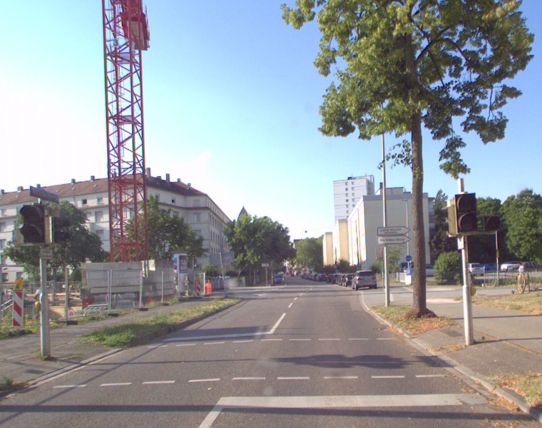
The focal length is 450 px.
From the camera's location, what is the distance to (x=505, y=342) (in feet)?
25.1

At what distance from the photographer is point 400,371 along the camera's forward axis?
679 centimetres

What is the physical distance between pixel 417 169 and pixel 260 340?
253 inches

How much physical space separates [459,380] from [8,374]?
7047 millimetres

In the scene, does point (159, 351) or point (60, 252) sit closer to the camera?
point (159, 351)

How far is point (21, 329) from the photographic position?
1343 cm

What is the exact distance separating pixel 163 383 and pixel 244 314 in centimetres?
1218

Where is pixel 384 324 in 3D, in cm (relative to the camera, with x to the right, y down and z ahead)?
(343, 327, 1308)

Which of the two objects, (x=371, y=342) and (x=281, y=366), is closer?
(x=281, y=366)

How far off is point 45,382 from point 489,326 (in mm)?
9251

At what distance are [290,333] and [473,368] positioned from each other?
229 inches

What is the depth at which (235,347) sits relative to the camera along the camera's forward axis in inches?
384

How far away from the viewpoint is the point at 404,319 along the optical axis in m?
12.3

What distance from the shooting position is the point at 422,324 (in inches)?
442

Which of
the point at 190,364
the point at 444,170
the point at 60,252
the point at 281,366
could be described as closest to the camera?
the point at 281,366

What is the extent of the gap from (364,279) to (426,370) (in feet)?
110

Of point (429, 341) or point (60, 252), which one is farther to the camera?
point (60, 252)

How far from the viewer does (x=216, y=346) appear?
1022 centimetres

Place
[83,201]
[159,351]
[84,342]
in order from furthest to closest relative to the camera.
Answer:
[83,201]
[84,342]
[159,351]

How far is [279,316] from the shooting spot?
16.6 meters

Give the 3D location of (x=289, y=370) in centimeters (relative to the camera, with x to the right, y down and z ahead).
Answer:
(32, 251, 712)

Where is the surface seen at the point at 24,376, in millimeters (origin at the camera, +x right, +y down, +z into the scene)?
(-4193, 2769, 7825)

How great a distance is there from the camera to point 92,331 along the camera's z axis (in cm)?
1272
